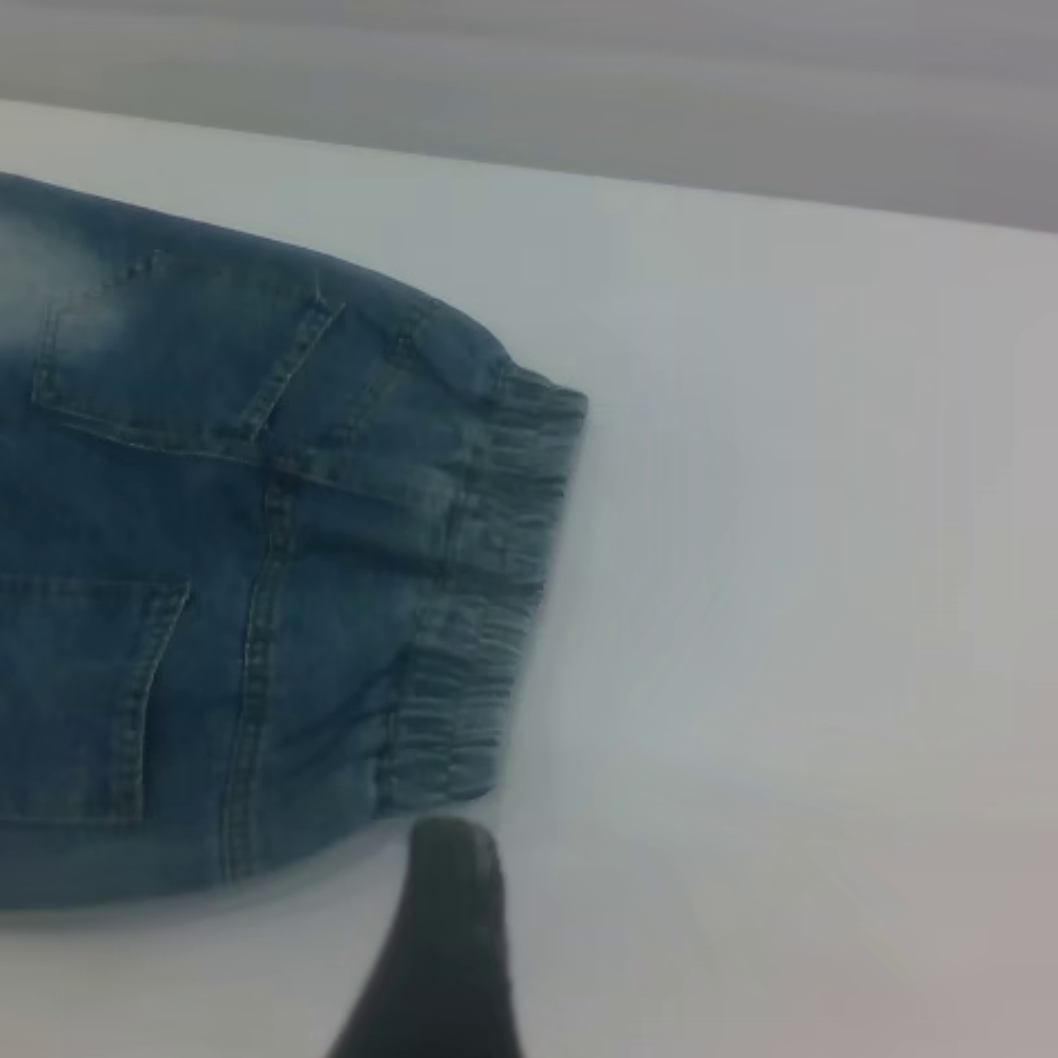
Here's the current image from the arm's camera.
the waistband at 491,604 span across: 4.1 centimeters
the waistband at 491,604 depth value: 53.0 centimeters
